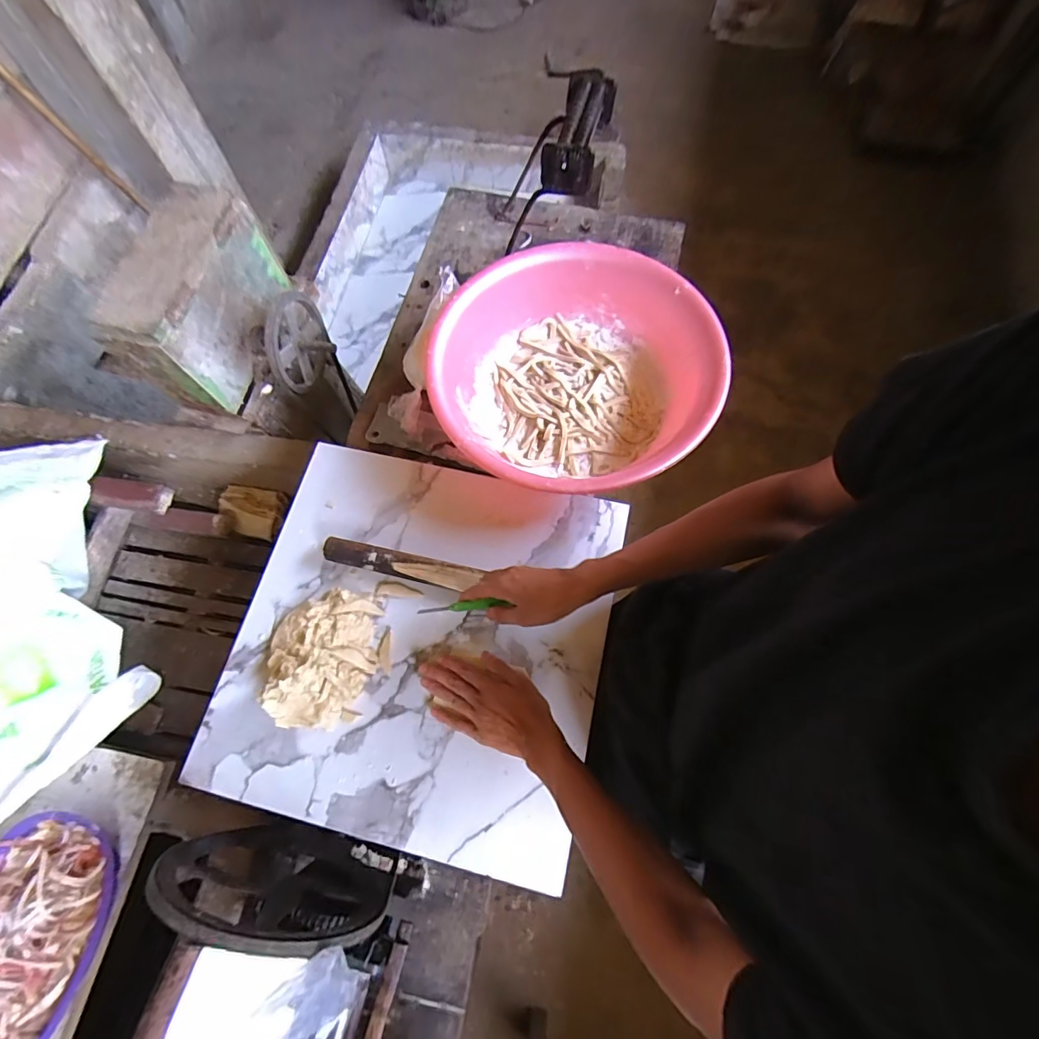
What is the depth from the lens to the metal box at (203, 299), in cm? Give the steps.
Opposite edges: (249, 208), (151, 384)
True size across the line of sight ≈ 39.6 cm
Size in the image = √((249 − 151)² + (384 − 208)²) = 201 px
Focal length ≈ 470 px
Depth = focal length × true size / size in the image = 470 × 39.6 / 201 = 92.6 cm
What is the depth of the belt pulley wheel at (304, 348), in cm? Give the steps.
Opposite edges: (276, 296), (314, 385)
True size across the line of sight ≈ 20.7 cm
Size in the image = √((314 − 276)² + (385 − 296)²) = 97 px
Depth = focal length × true size / size in the image = 470 × 20.7 / 97 = 100.3 cm
